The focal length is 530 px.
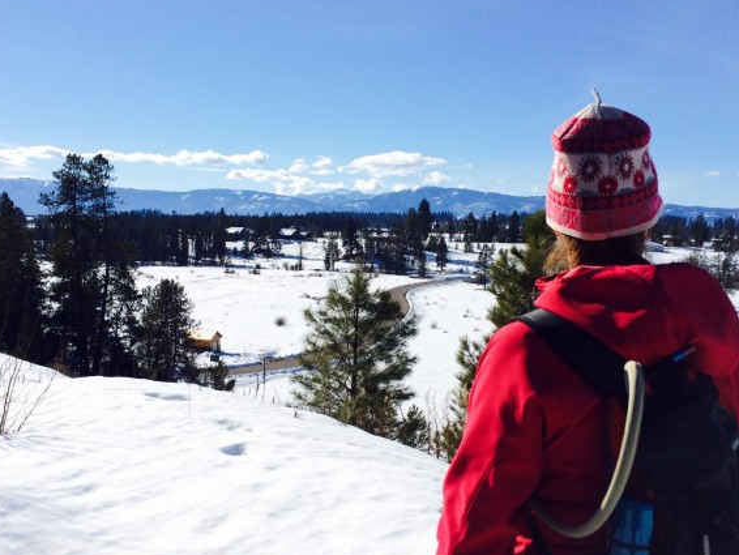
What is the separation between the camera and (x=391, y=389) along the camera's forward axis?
704 inches

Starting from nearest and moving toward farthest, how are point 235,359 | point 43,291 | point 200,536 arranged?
point 200,536 < point 43,291 < point 235,359

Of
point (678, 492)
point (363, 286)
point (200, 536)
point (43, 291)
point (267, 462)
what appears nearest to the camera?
point (678, 492)

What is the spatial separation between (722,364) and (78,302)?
81.5 feet

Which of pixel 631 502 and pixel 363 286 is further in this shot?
pixel 363 286

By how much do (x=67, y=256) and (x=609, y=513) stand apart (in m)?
24.8

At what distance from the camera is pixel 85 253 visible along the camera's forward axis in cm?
2238

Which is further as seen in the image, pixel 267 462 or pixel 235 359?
pixel 235 359

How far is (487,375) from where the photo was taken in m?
1.31

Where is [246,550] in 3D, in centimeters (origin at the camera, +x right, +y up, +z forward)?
(-72, -159, 309)

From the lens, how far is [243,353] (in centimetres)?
3562

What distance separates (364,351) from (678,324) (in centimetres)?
1700

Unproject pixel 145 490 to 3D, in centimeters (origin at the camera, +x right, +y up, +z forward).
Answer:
(-159, -151, 378)

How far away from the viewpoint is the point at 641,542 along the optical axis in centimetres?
117

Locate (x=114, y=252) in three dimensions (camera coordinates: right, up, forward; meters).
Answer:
(-10.95, 1.06, 22.73)

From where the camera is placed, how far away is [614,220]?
4.75ft

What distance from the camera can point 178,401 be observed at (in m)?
6.28

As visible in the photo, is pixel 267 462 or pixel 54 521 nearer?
pixel 54 521

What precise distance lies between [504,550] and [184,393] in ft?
20.1

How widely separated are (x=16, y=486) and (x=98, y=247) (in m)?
21.3

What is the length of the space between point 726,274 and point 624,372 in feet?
244

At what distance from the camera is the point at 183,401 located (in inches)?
249

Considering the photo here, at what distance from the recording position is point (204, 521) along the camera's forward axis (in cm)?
339
